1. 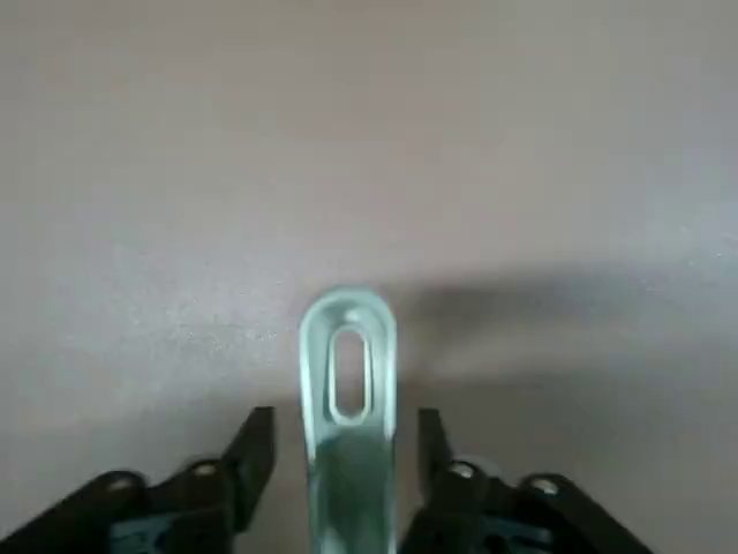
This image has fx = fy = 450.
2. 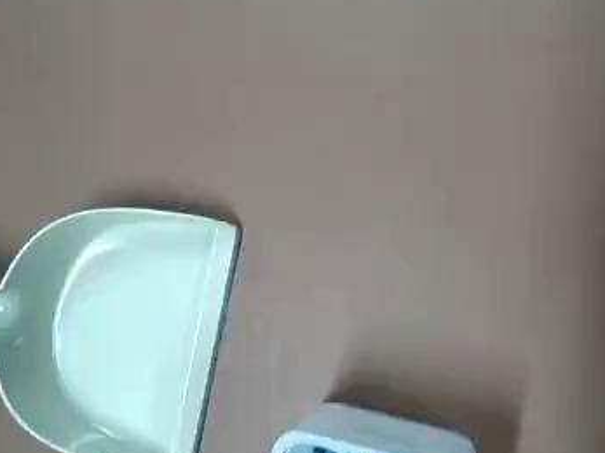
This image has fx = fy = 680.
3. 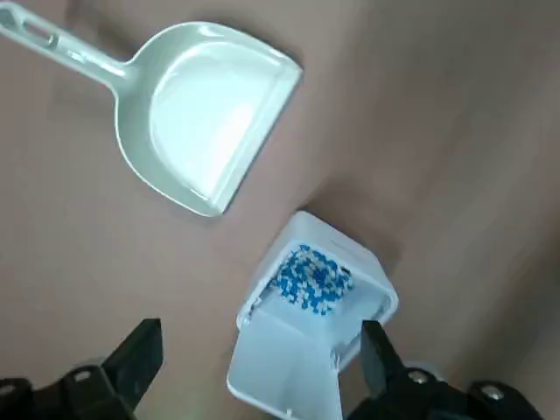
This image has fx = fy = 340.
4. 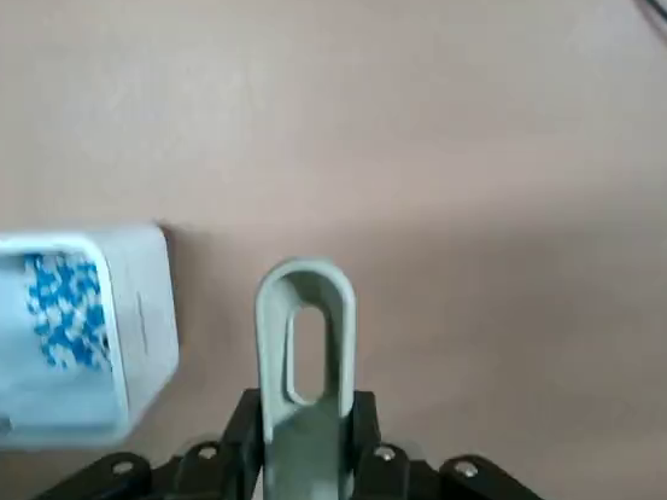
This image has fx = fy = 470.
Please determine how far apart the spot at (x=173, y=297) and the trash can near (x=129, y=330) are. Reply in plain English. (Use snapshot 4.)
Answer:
In the real scene, the spot at (x=173, y=297) and the trash can near (x=129, y=330) are separated by 3.6 inches, point to point.
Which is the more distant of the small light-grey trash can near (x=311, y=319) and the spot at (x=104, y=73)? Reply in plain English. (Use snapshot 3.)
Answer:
Checking the small light-grey trash can near (x=311, y=319) against the spot at (x=104, y=73), the farther from the camera turns out to be the small light-grey trash can near (x=311, y=319).
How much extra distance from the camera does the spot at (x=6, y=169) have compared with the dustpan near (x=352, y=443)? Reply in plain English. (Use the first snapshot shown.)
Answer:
Taking the dustpan near (x=352, y=443) as the reference, the spot at (x=6, y=169) is farther away by 3.5 inches.
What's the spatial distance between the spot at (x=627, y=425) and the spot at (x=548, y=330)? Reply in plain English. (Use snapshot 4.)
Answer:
The spot at (x=627, y=425) and the spot at (x=548, y=330) sit about 5.1 inches from each other.
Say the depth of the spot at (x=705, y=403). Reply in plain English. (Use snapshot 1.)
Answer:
The distance from the camera to the spot at (x=705, y=403) is 9.2 inches.
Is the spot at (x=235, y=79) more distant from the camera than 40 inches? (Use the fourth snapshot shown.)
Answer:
No
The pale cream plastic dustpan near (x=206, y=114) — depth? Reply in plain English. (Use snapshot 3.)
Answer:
The camera depth at the pale cream plastic dustpan near (x=206, y=114) is 17.8 inches.
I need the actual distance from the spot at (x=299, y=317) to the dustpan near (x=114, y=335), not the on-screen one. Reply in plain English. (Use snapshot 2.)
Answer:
The direct distance between the spot at (x=299, y=317) and the dustpan near (x=114, y=335) works out to 6.8 inches.
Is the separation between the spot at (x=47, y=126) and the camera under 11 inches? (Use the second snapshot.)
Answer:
No
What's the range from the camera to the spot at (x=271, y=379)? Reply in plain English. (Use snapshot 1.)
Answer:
The spot at (x=271, y=379) is at a depth of 9.1 inches.
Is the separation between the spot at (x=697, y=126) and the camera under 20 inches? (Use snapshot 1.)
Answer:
Yes
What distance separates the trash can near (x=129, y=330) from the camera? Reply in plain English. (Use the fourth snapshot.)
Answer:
The camera sees the trash can near (x=129, y=330) at a depth of 13.1 inches.
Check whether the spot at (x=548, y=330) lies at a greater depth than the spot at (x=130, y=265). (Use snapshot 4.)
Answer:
Yes
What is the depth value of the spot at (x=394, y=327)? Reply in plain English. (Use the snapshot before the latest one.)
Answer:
The picture puts the spot at (x=394, y=327) at a depth of 21.4 inches.
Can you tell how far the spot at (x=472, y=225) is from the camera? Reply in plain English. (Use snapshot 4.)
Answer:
The camera is separated from the spot at (x=472, y=225) by 16.3 inches.
